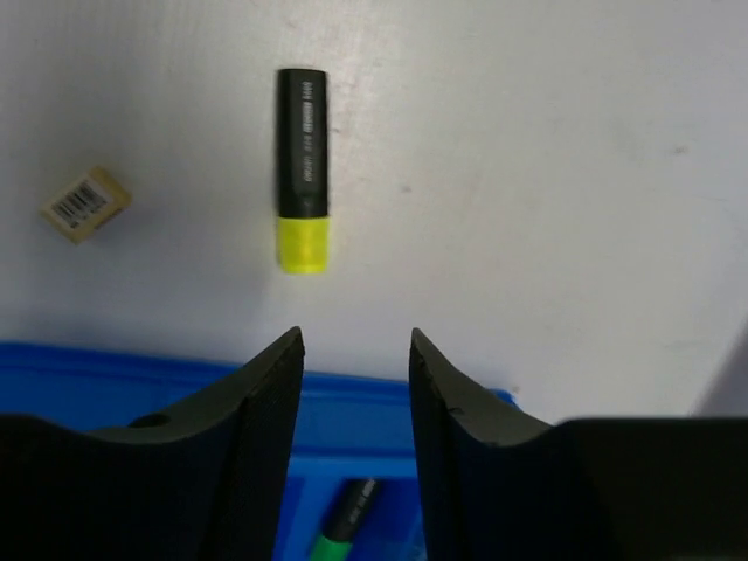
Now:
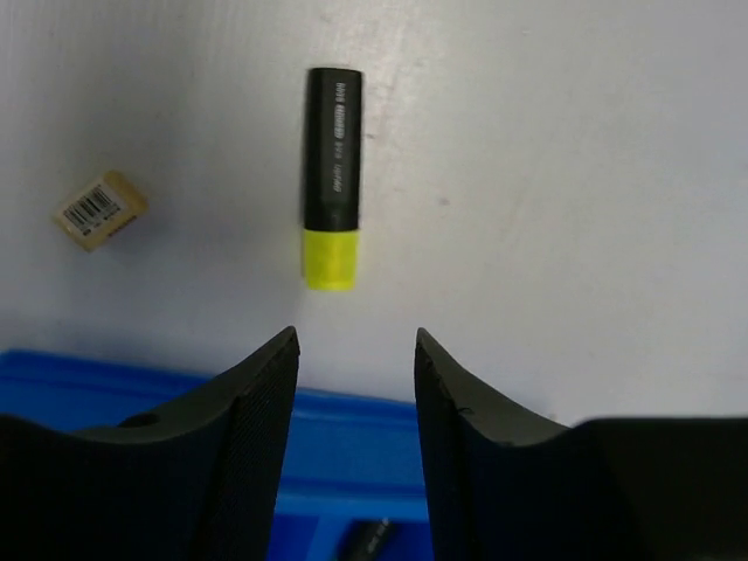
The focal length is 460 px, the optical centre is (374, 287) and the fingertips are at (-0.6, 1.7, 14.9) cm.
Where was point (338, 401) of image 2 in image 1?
[315, 379]
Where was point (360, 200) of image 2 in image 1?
[329, 189]
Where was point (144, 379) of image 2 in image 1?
[133, 365]
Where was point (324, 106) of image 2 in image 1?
[293, 103]
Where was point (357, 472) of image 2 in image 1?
[339, 437]
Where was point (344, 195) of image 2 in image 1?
[314, 185]
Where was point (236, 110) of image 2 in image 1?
[212, 108]
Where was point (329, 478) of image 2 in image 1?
[313, 442]
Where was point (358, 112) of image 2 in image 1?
[324, 109]
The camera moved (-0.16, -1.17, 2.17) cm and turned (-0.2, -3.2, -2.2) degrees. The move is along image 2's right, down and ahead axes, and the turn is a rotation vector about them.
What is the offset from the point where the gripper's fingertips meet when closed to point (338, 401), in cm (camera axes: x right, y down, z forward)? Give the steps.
In image 1: (315, 379)
Lens distortion: small
Without the rotation = (315, 379) rotated by (0.2, 3.2, 2.2) degrees = (338, 375)
Disparity in y = 375 - 401 = -26 px
Pixels from centre = 375 - 287 = 88 px
Depth = (focal length × move down - pixels from centre × move ahead) / disparity = (460 × (-1.17) - 88 × 2.17) / (-26) = (-538.2 - 190.96) / (-26) = -729.16 / (-26) = 28.0 cm
Right of the camera = (x - centre x) × depth / focal length = (338 - 374) × 28.0 / 460 = -2.2 cm
Down from the camera = (y - centre y) × depth / focal length = (401 - 287) × 28.0 / 460 = 6.9 cm
Offset = (right, down, depth) - fingertips = (-2.2, 6.9, 28.0) - (-0.6, 1.7, 14.9) = (-1.6, 5.2, 13.1) cm
Would the fingertips close on that exact spot? no
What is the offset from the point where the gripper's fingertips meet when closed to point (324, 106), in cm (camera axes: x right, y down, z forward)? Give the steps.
In image 1: (293, 103)
Lens distortion: small
Without the rotation = (293, 103) rotated by (0.2, 3.2, 2.2) degrees = (326, 100)
Disparity in y = 100 - 106 = -6 px, too small to triangulate
Depth ≈ 20.3 cm
Right of the camera = (x - centre x) × depth / focal length = (324 - 374) × 20.3 / 460 = -2.2 cm
Down from the camera = (y - centre y) × depth / focal length = (106 - 287) × 20.3 / 460 = -8.0 cm
Offset = (right, down, depth) - fingertips = (-2.2, -8.0, 20.3) - (-0.6, 1.7, 14.9) = (-1.6, -9.7, 5.4) cm
Would the fingertips close on that exact spot? no
